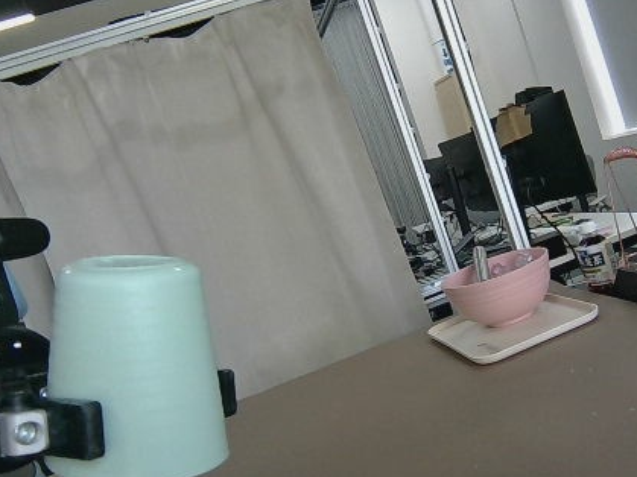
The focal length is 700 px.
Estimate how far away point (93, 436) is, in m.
0.300
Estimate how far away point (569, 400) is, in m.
0.823
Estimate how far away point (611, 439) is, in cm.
69.9
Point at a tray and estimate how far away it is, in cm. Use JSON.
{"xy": [561, 313], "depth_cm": 116.3}
